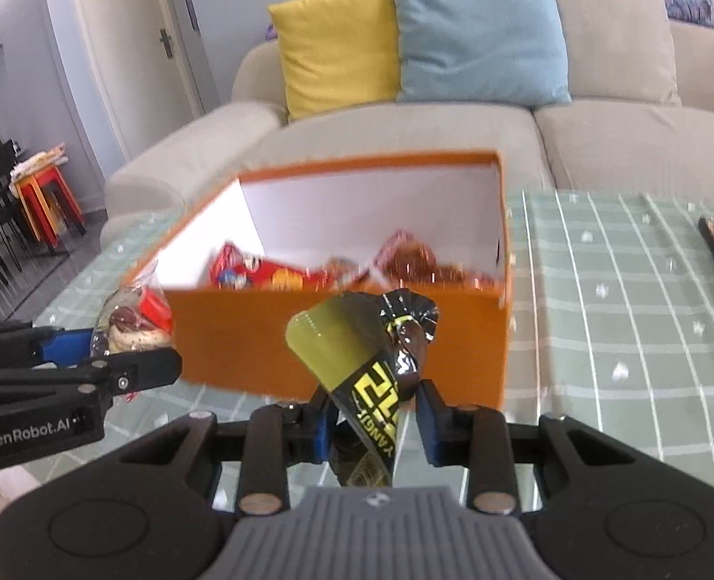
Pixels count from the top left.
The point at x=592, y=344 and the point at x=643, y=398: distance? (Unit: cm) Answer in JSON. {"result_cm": 7}
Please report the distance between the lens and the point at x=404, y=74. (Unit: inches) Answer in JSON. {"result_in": 37}
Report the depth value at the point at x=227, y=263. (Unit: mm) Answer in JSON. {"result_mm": 372}
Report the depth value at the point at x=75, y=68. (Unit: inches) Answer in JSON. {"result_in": 63}
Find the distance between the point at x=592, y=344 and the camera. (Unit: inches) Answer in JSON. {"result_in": 11}
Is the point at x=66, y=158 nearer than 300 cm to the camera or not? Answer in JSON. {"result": true}
